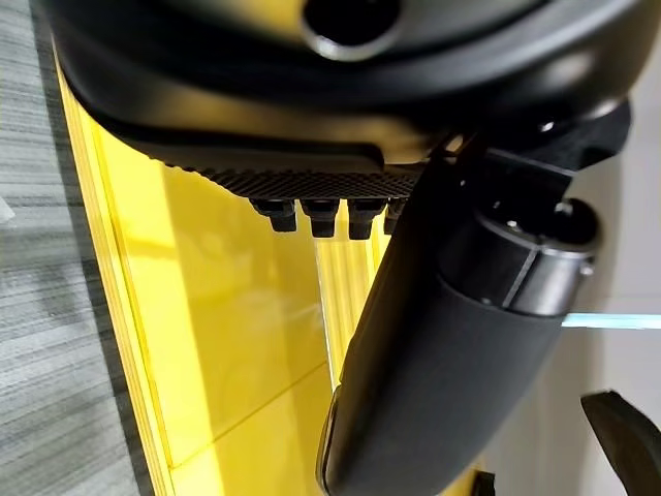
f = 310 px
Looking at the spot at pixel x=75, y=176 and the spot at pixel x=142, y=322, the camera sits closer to the spot at pixel x=142, y=322.
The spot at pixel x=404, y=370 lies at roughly eight centimetres from the camera.
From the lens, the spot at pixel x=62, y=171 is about fifty-two centimetres away.
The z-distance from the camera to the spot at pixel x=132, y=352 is forty-four centimetres.
